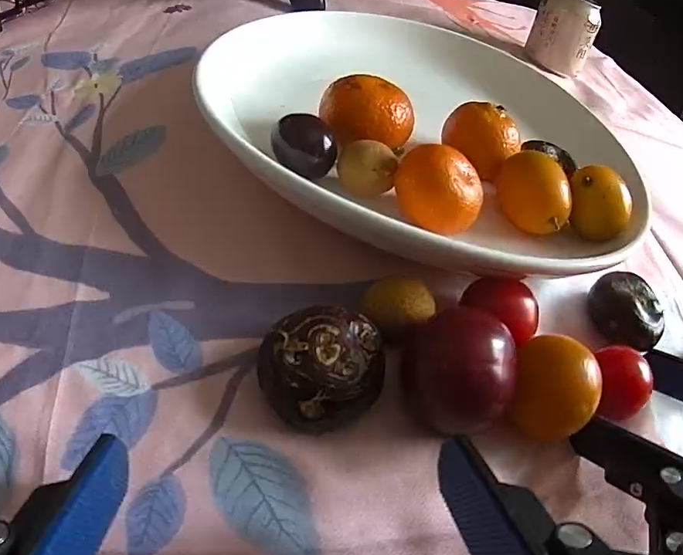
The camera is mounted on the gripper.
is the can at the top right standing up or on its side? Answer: It's standing upright.
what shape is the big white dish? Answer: oval, with a raised rim
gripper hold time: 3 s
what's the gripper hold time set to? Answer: 3 s
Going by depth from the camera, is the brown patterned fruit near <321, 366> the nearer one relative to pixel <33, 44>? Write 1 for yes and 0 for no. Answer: 1
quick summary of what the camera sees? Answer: A white dish of oranges and other small round fruit on a pink leaf-print tablecloth, with more round items in front of it, a can behind and gripper parts at the bottom edge.
